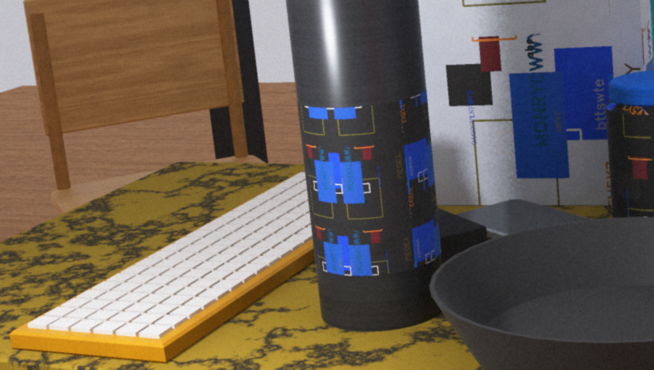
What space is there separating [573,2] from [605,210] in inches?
6.88

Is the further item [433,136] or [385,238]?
[433,136]

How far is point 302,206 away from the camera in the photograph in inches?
47.75

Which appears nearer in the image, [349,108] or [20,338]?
[349,108]

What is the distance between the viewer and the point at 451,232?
1.07 m

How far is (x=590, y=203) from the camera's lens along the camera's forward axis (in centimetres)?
117.8

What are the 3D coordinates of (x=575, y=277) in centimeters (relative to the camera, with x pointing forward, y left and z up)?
(96.9, -17.3, -6.5)

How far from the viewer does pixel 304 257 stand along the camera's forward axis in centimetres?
109.0

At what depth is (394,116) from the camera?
908mm

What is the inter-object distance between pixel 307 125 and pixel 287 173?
482mm

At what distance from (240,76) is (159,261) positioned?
1.85 metres

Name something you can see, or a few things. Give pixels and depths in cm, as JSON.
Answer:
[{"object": "keyboard", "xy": [183, 284], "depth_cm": 103.0}]

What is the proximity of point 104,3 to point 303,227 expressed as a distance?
1.75 m

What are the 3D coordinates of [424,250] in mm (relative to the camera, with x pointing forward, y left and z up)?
(939, -66, -44)

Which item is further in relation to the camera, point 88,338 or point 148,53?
point 148,53

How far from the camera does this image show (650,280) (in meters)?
0.96

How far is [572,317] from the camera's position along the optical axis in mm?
914

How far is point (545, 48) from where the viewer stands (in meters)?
1.16
